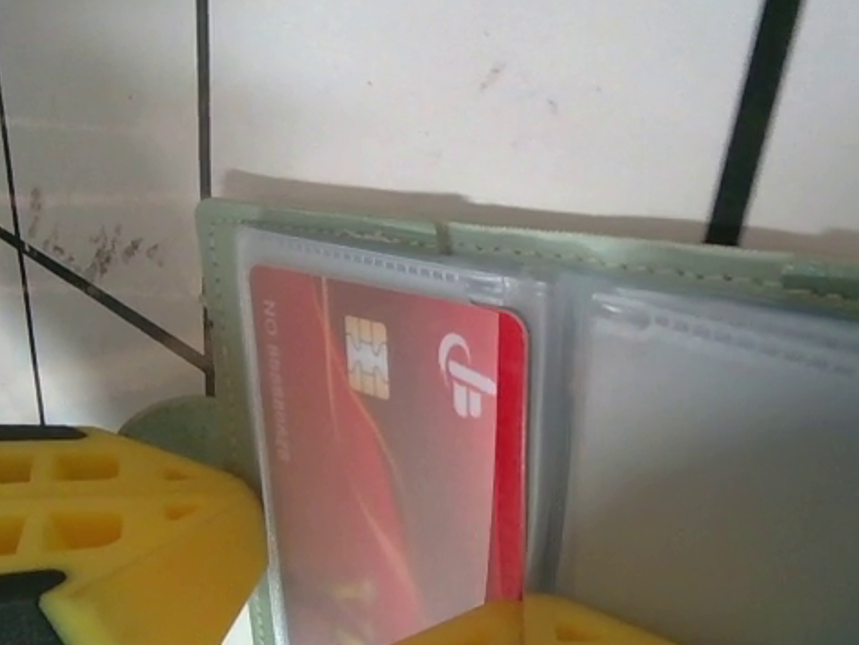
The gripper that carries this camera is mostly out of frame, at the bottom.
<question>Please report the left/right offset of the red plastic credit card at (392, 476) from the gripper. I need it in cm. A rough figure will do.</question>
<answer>The lateral shift required before the jaws line up with the red plastic credit card at (392, 476) is 2 cm to the left.</answer>
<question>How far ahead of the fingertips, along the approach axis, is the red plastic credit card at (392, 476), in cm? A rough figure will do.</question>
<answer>The forward offset of the red plastic credit card at (392, 476) from the gripper's fingertips along the gripper's axis is 2 cm.</answer>
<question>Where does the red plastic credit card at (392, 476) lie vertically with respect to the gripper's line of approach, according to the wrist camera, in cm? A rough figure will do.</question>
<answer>The gripper's vertical error to the red plastic credit card at (392, 476), expressed in its own frame, is 1 cm up.</answer>
